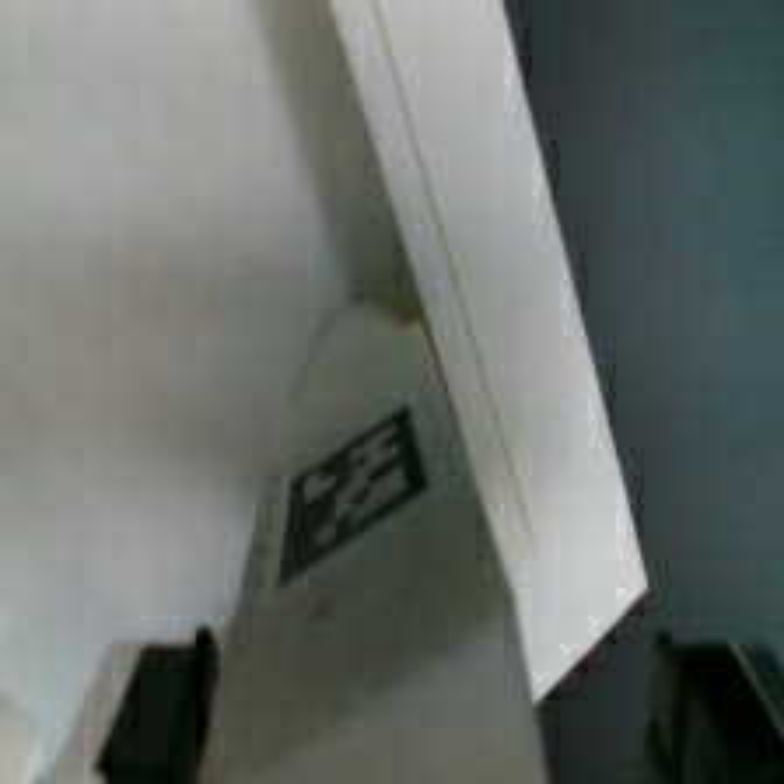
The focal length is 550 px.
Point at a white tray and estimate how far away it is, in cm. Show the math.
Location: (491, 316)
Edges: (439, 350), (580, 309)
Size in the image = √((580 − 439)² + (350 − 309)²) = 147 px
True size ≈ 2.8 cm
Distance from the camera = focal length × true size ÷ size in the image = 550 × 2.8 ÷ 147 = 10.5 cm
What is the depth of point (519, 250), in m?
0.106
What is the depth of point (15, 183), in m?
0.121
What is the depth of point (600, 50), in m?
0.131
